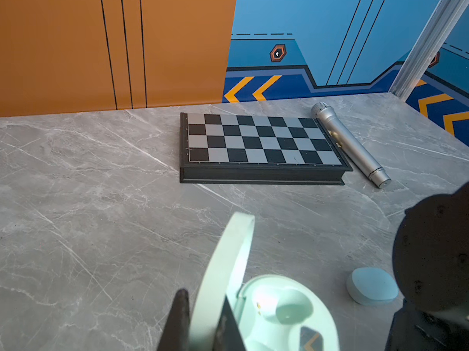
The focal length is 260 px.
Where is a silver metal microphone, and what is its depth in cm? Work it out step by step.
Position in the image: (322, 111)
Opposite edges: (315, 104), (386, 183)
Size in the image = √((386 - 315)² + (183 - 104)²) = 106 px
Real size ≈ 22.7 cm
Depth = focal length × real size / size in the image = 260 × 22.7 / 106 = 55.7 cm
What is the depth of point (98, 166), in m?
0.49
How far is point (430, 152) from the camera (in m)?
0.60
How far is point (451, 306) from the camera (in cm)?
11.4
